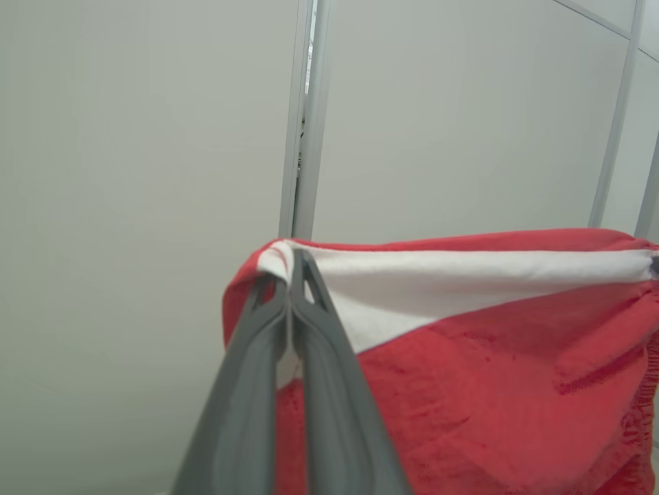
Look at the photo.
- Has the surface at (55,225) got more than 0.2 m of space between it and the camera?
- Yes
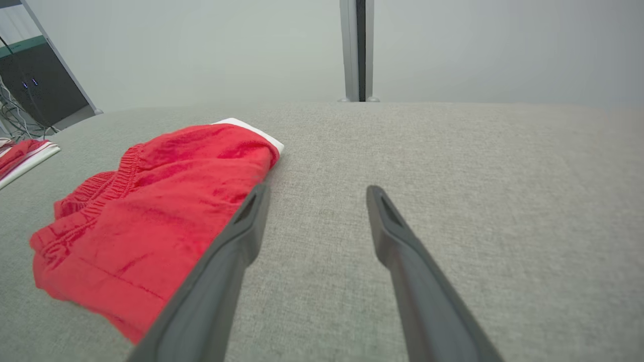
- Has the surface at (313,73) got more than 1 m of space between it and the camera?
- No
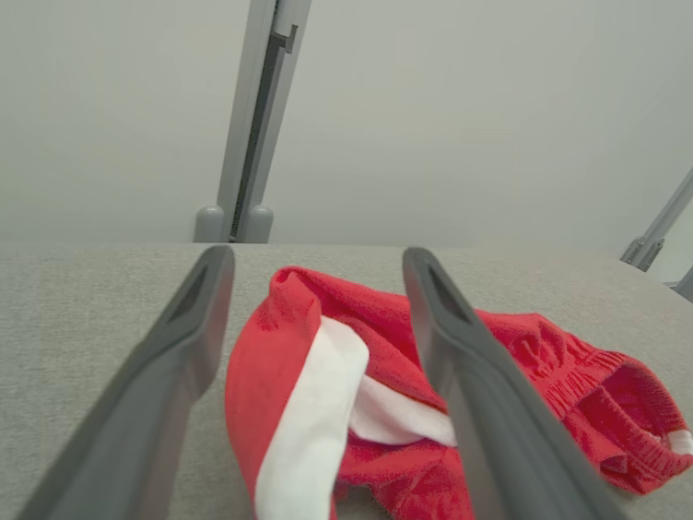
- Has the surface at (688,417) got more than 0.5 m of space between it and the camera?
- No
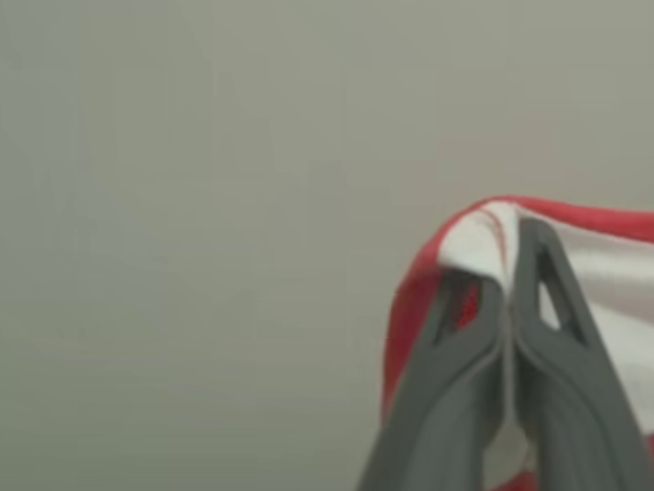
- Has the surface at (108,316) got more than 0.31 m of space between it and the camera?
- Yes
